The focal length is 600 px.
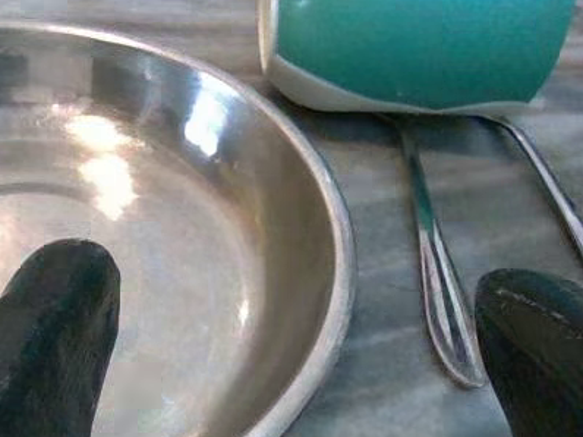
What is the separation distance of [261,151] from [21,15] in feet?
0.459

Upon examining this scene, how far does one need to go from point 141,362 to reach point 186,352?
1.2 centimetres

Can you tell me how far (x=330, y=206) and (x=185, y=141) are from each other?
0.201ft

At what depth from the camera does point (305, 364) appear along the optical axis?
5.01 inches

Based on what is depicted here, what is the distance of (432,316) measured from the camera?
17.9 cm

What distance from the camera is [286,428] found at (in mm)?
117

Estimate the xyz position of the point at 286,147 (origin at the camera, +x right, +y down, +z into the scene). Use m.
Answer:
(-0.002, -0.021, 0.178)

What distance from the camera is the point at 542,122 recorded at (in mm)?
279

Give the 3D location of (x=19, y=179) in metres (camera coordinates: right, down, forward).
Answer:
(-0.084, -0.012, 0.179)

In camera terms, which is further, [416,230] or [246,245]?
[416,230]

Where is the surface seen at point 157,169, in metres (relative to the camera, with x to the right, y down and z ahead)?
(-0.044, -0.016, 0.192)

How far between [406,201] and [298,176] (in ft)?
0.196

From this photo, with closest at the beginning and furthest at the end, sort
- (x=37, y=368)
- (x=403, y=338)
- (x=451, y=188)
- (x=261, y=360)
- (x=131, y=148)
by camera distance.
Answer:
(x=37, y=368), (x=261, y=360), (x=403, y=338), (x=131, y=148), (x=451, y=188)

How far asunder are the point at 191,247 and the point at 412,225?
0.079m

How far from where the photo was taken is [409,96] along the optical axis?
217 mm

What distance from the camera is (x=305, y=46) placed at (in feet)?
0.669

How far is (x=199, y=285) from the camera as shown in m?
0.166

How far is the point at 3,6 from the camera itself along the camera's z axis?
0.822 feet

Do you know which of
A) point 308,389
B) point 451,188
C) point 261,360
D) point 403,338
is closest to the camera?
point 308,389

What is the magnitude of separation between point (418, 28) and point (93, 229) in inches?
4.87

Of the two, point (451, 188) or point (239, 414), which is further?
point (451, 188)

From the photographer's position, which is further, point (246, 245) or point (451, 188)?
point (451, 188)

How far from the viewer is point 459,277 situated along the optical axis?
0.638 ft
